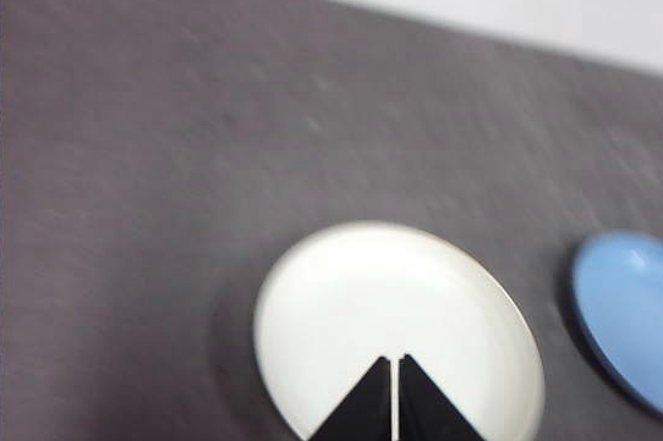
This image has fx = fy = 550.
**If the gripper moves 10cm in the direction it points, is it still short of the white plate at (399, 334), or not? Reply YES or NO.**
YES

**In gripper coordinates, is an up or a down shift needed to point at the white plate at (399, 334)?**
down

